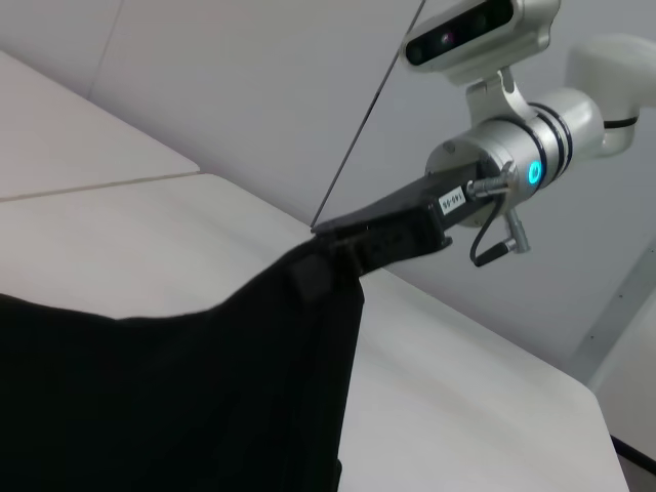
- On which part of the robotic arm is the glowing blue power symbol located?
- On the silver wrist section
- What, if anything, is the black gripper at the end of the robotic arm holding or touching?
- A piece of black fabric
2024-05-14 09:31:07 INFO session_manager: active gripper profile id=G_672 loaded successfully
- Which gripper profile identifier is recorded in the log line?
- The recorded gripper profile identifier is G_672.
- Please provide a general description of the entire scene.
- A white and silver robotic arm with a camera mounted on it extends from the upper right, and its black gripper meets a large piece of dark fabric. The fabric fills much of the lower left, above a white surface. Pale grey panels form the background.
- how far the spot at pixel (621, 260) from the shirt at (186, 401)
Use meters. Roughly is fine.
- 0.62 m.
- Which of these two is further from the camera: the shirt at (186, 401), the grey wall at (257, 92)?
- The grey wall.
